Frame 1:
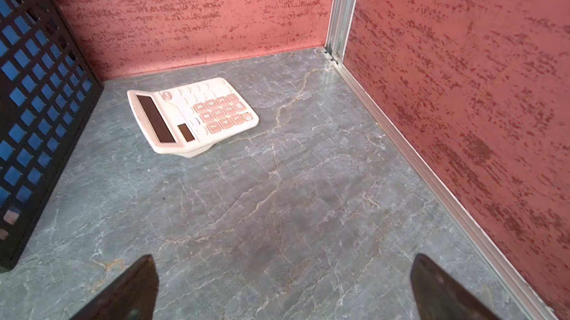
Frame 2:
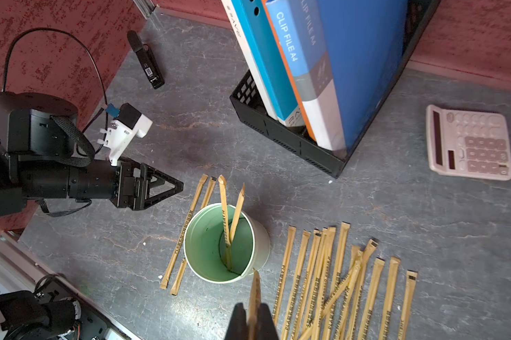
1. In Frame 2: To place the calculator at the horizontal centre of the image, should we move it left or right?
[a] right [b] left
[b]
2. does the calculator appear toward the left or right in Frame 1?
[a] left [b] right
[a]
